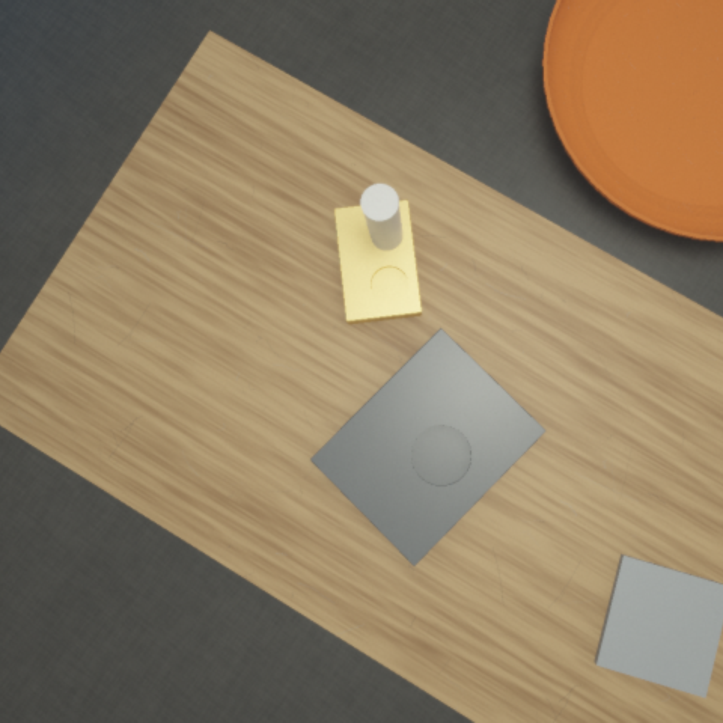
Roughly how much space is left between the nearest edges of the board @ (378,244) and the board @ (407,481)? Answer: approximately 15 millimetres
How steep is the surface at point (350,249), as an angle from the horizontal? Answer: approximately 0°
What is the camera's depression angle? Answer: approximately 82°
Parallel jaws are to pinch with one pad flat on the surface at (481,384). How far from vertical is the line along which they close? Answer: approximately 0°
